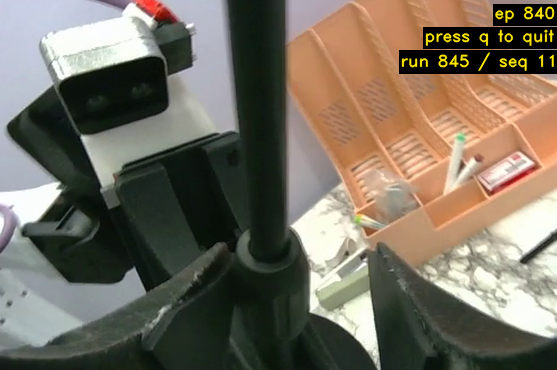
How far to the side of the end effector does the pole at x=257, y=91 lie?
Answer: left 0.6 centimetres
